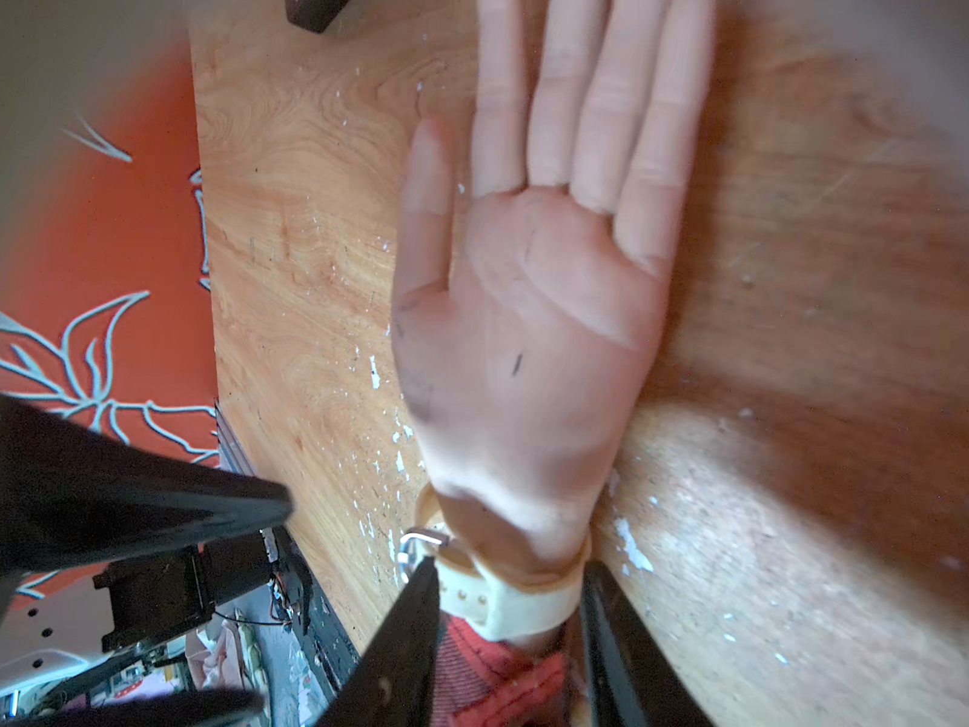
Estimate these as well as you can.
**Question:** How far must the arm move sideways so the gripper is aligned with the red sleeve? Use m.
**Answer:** Left by 0.005 metres.

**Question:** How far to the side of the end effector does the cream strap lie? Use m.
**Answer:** Left by 0.002 metres.

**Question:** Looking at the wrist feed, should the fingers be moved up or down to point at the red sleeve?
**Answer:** Down.

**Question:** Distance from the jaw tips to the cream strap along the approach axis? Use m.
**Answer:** 0.007 metres.

